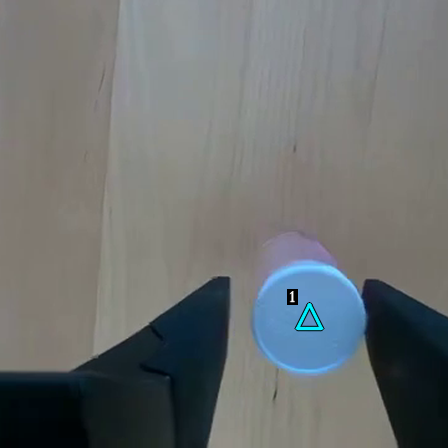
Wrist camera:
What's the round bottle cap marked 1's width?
2.7 cm
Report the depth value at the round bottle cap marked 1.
9.4 cm
